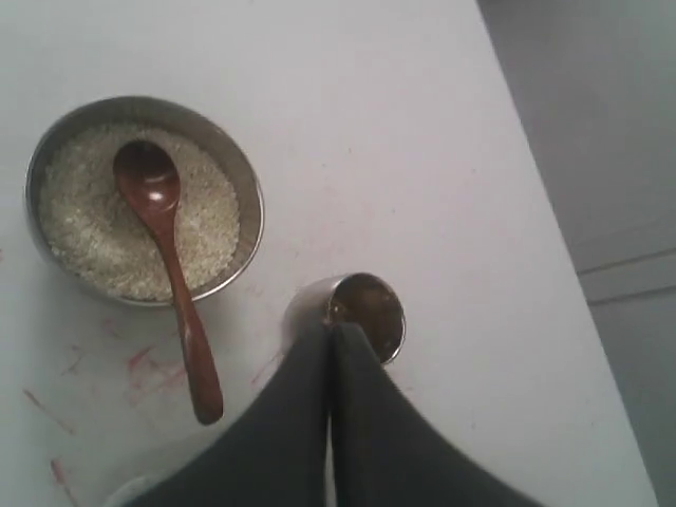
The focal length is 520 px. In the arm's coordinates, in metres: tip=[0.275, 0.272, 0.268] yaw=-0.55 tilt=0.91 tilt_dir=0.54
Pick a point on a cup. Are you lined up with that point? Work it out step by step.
Cup: at (370, 306)
Going straight down, the gripper lands at: (111, 427)
Error right in the picture ≈ 0.166 m
Error up in the picture ≈ 0.090 m
Picture right, in the arm's axes = (cos(yaw), sin(yaw)) = (cos(-0.55), sin(-0.55)) = (0.853, -0.523)
Picture up, in the arm's axes = (-sin(yaw), cos(yaw)) = (0.523, 0.853)
Move = error right × picture right + error up × picture up = 0.166 × (0.853, -0.523) + 0.090 × (0.523, 0.853) = (0.189, -0.010) m
Target = tip + move = (0.275, 0.272) + (0.189, -0.010) = (0.464, 0.262) m
Distance to move = √(0.189² + (-0.010)²) = 0.189 m
Lined up (within 0.02 m)? 0.189 ≥ 0.02, so no
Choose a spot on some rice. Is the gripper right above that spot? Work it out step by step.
Rice: at (90, 226)
Going straight down, the gripper lands at: (111, 427)
Error right in the picture ≈ -0.040 m
Error up in the picture ≈ 0.111 m
Picture right, in the arm's axes = (cos(yaw), sin(yaw)) = (cos(-0.55), sin(-0.55)) = (0.853, -0.523)
Picture up, in the arm's axes = (-sin(yaw), cos(yaw)) = (0.523, 0.853)
Move = error right × picture right + error up × picture up = -0.040 × (0.853, -0.523) + 0.111 × (0.523, 0.853) = (0.024, 0.116) m
Target = tip + move = (0.275, 0.272) + (0.024, 0.116) = (0.299, 0.388) m
Distance to move = √(0.024² + 0.116²) = 0.118 m
Lined up (within 0.02 m)? 0.118 ≥ 0.02, so no
